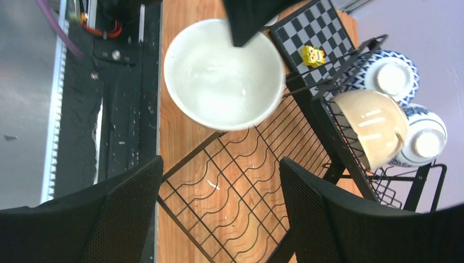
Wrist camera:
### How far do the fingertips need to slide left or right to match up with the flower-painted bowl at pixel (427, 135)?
32.2 cm to the right

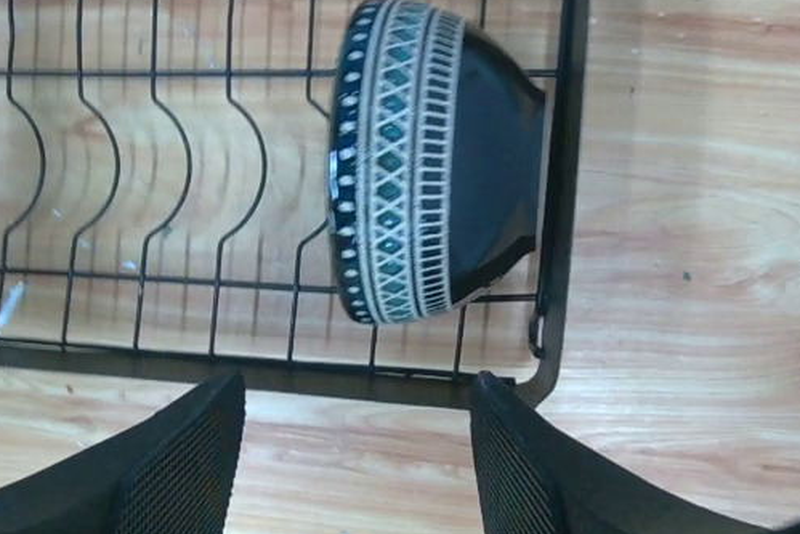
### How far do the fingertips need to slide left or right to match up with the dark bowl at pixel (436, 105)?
2.2 cm to the right

